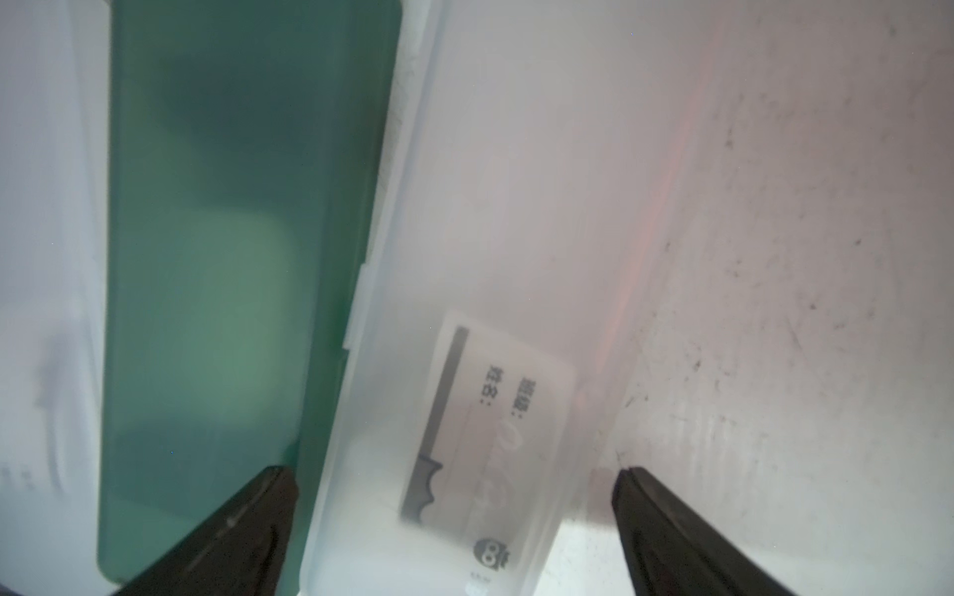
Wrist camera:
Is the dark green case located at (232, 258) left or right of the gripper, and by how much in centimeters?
left by 7.1
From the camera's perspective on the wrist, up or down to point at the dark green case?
up
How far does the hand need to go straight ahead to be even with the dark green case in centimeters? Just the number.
3.1
